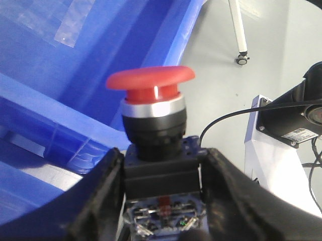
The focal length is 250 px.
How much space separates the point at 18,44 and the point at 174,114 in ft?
1.005

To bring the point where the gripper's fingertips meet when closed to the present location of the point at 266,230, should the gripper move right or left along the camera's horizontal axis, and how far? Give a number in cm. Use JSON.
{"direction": "right", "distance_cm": 2.3}

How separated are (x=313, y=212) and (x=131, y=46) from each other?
1.240 ft

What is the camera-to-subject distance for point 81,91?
345 millimetres

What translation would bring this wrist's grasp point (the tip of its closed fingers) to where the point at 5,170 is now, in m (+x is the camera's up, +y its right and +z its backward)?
(-0.003, -0.092, -0.032)

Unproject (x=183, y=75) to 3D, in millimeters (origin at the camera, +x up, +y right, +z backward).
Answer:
(14, 9, -100)

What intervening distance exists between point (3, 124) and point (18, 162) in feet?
0.204

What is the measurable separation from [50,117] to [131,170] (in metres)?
0.093

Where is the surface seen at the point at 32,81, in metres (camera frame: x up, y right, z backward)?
(0.036, -0.162, -0.315)

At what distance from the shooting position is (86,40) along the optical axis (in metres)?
0.379

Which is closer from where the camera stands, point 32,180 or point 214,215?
point 214,215

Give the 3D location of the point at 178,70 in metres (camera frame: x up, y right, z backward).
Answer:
(0.016, 0.007, -0.101)

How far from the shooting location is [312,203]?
378 millimetres

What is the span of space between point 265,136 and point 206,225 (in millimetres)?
339

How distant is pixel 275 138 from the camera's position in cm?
41.2

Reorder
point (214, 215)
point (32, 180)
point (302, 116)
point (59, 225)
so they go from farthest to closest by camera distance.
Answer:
point (302, 116), point (32, 180), point (214, 215), point (59, 225)

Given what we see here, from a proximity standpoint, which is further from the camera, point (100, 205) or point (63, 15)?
point (63, 15)

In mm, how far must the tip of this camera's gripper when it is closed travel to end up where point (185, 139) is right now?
23

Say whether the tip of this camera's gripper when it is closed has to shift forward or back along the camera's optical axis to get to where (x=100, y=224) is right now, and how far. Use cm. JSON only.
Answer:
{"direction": "back", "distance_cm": 4.4}

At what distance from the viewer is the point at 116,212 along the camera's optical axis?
9.6cm

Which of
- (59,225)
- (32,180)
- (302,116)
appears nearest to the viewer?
(59,225)

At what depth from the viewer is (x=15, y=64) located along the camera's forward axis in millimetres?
313

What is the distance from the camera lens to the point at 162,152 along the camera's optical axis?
104mm

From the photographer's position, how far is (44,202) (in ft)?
0.497

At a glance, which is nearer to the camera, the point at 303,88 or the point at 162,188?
the point at 162,188

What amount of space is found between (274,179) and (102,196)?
0.361 meters

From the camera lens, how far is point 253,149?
0.395 m
